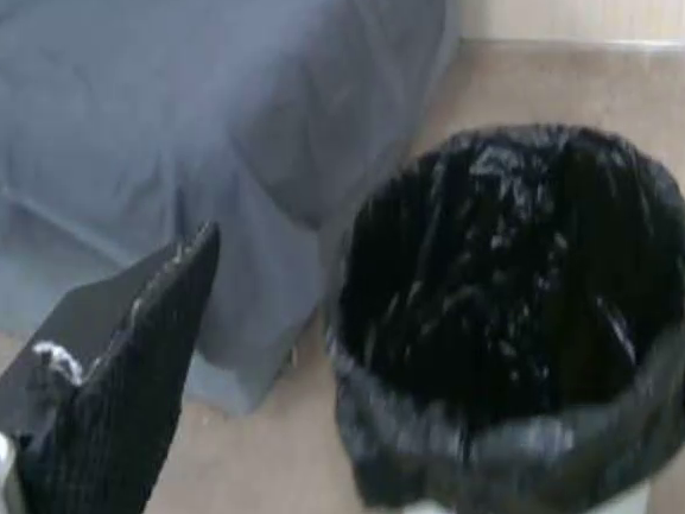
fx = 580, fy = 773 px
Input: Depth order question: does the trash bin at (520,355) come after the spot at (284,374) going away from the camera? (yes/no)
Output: no
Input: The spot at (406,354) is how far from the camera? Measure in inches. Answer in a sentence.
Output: Its depth is about 20.2 inches.
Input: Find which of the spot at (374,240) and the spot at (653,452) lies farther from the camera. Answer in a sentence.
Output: My answer is the spot at (374,240).
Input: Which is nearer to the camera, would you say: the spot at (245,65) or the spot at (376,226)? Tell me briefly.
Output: Should be the spot at (376,226).
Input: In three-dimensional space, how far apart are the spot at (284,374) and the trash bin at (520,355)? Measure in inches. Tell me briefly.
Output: 12.2 inches
